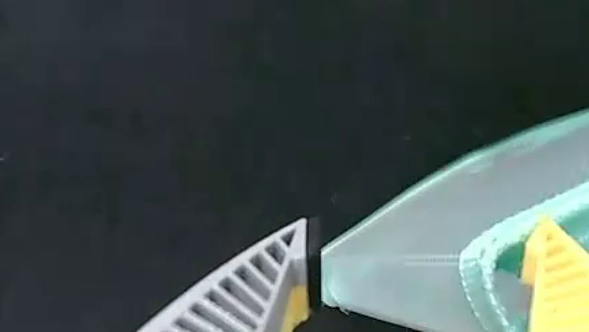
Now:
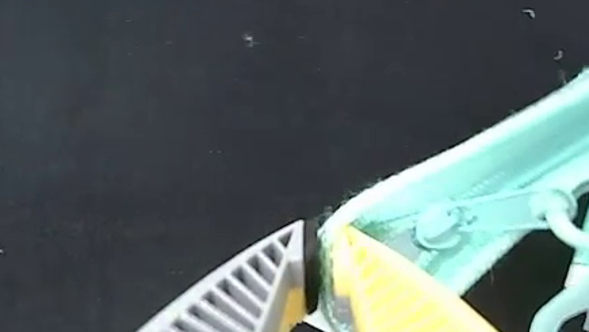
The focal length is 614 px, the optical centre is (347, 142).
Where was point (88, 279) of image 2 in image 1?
[90, 204]
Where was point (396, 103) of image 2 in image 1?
[432, 57]
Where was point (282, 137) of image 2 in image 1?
[308, 79]
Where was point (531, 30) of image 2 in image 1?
out of view
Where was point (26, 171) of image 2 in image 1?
[32, 81]
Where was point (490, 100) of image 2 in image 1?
[532, 67]
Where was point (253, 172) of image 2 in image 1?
[274, 113]
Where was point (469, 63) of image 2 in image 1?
[514, 23]
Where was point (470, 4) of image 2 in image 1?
out of view
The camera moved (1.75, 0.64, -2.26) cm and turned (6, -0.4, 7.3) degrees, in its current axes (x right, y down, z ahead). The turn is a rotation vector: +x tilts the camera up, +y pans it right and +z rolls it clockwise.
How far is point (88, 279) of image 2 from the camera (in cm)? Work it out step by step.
Same point in image 1: (90, 204)
Lens distortion: small
Without the rotation = (90, 204) rotated by (-6, 0.4, -7.3) degrees = (104, 302)
Shift in y = 302 - 279 = 23 px
Pixels from centre = 302 - 142 = 160 px
Depth = (focal length * move down - pixels from centre * move ahead) / shift = (614 * 0.64 - 160 * (-2.26)) / 23 = (392.96 - (-361.6)) / 23 = 754.56 / 23 = 32.8 cm
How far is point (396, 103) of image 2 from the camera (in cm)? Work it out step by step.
Same point in image 1: (432, 57)
Lens distortion: small
Without the rotation = (432, 57) rotated by (-6, 0.4, -7.3) degrees = (428, 111)
Shift in x = 428 - 396 = 32 px
Pixels from centre = 428 - 347 = 81 px
Depth = (focal length * move right - pixels from centre * move ahead) / shift = (614 * 1.75 - 81 * (-2.26)) / 32 = (1074.5 - (-183.06)) / 32 = 1257.56 / 32 = 39.3 cm
